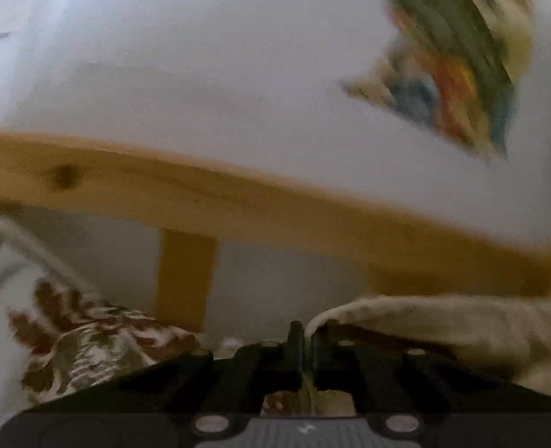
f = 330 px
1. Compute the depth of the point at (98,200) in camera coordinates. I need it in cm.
Seen from the camera, the point at (98,200) lies at a depth of 18.8 centimeters.
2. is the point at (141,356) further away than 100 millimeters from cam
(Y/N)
Y.
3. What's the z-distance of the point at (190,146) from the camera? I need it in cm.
The point at (190,146) sits 23.8 centimeters from the camera.
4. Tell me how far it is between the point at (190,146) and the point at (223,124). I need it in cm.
Measured point to point, the point at (190,146) and the point at (223,124) are 2.9 centimeters apart.
